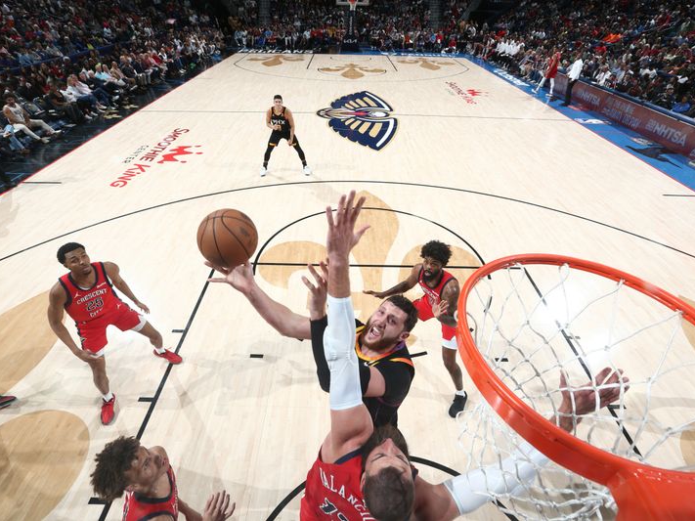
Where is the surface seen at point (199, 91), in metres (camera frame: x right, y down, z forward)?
(-5.05, -5.79, 13.20)

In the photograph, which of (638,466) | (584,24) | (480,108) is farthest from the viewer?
(584,24)

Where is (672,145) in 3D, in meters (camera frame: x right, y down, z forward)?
(7.94, -2.82, 9.23)

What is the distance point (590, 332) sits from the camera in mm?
4232

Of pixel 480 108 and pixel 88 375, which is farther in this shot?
pixel 480 108

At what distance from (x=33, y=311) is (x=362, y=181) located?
5.29 metres

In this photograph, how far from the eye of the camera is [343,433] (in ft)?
5.59

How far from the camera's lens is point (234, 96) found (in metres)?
12.7

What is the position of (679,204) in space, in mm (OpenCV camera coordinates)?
(6051, -1015, 6870)

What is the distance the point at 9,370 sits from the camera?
374cm

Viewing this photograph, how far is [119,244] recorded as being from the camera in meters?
5.52

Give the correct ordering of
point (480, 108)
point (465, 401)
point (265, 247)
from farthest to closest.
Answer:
1. point (480, 108)
2. point (265, 247)
3. point (465, 401)

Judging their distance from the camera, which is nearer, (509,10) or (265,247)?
(265,247)

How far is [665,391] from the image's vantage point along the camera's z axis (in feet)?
11.9

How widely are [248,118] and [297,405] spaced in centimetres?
920

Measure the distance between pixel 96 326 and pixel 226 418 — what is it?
1.34 m

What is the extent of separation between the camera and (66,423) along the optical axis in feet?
10.8

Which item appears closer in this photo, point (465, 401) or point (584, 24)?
point (465, 401)

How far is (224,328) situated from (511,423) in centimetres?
337

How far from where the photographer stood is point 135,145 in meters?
8.86

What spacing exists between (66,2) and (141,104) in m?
11.4

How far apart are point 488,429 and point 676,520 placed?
190 cm

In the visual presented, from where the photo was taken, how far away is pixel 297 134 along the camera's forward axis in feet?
31.7
